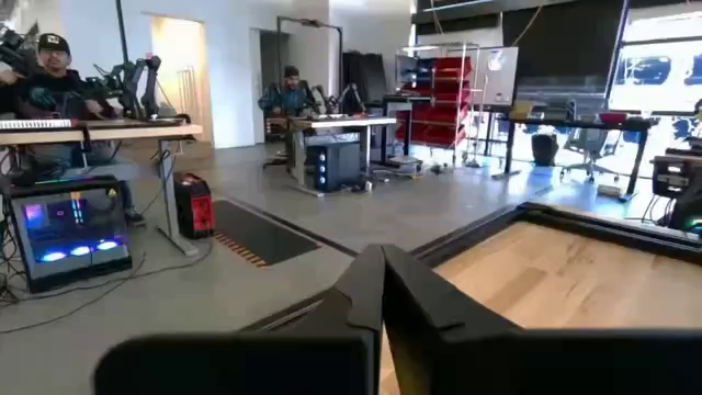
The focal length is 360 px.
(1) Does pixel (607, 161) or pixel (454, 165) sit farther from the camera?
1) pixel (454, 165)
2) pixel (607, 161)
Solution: 1)
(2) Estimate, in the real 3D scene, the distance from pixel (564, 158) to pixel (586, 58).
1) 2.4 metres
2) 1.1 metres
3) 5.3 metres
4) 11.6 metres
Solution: 2)
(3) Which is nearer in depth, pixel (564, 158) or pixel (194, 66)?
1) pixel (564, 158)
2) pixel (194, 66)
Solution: 1)
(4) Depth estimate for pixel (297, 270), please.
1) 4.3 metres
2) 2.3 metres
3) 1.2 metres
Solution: 2)
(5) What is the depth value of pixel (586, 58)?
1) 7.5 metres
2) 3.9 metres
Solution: 2)
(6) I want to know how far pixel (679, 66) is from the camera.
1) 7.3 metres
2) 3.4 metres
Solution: 2)
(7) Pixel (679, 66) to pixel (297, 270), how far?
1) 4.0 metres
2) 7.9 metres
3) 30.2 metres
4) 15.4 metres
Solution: 1)
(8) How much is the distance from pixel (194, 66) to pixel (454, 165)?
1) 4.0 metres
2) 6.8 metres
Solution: 1)
